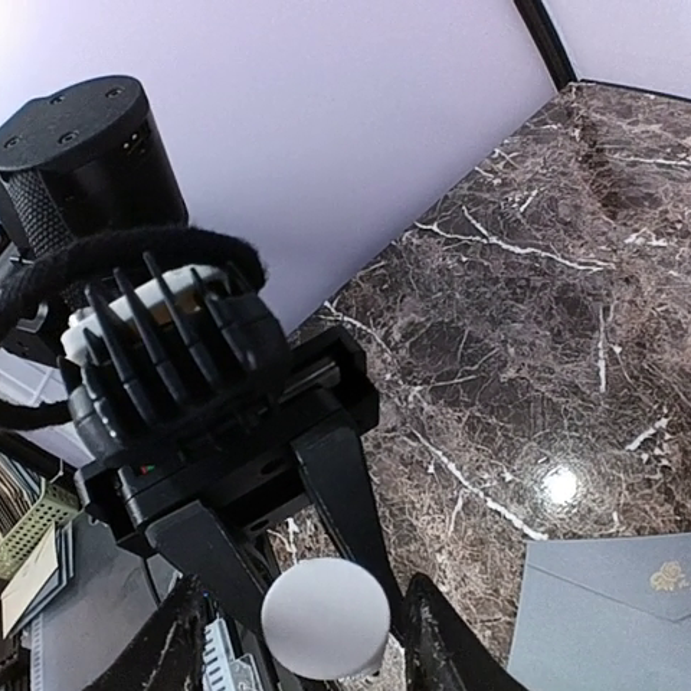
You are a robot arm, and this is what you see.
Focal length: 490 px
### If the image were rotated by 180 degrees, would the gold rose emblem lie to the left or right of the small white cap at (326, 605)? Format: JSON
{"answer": "left"}

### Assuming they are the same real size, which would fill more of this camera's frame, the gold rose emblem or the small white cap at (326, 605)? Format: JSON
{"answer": "the small white cap"}

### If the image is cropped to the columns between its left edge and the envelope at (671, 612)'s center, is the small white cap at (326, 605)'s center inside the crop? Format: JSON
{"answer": "yes"}

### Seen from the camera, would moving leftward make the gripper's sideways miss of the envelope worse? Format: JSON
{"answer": "yes"}

